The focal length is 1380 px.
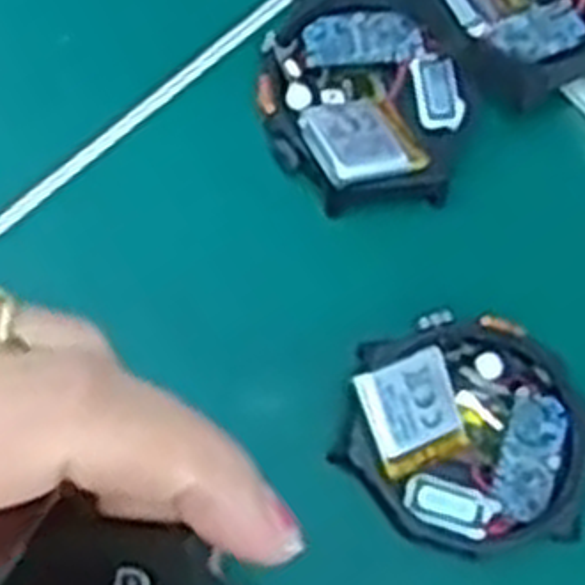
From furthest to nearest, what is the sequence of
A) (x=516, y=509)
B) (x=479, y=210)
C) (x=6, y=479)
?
(x=479, y=210)
(x=516, y=509)
(x=6, y=479)

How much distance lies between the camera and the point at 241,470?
182 millimetres

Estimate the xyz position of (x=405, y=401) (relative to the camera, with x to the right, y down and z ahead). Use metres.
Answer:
(0.023, 0.023, 0.290)

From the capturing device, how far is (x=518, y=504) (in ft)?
0.97

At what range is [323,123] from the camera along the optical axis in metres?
0.31

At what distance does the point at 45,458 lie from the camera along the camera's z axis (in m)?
0.17

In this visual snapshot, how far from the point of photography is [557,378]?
0.30 meters

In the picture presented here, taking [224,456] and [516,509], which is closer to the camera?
[224,456]

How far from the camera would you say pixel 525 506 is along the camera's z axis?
0.29 m

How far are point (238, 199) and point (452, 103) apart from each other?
0.178 ft

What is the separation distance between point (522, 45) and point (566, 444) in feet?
0.29

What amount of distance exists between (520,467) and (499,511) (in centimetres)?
1.1

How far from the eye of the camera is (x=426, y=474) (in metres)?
0.29

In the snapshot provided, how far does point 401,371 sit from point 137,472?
0.12 meters

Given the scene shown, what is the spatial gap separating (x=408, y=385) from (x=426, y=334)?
1.5 centimetres

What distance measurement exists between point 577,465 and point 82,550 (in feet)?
0.42

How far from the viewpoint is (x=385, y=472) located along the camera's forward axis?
0.948 feet

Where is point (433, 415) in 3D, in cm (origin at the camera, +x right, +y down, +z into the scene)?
(2.9, 2.6, 29.2)

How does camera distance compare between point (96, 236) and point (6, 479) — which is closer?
point (6, 479)

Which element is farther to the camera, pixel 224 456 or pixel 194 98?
pixel 194 98

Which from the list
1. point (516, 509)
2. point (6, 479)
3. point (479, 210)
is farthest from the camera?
point (479, 210)

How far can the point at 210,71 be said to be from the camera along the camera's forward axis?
321 mm

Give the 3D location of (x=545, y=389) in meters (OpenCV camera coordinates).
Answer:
(0.054, 0.021, 0.302)
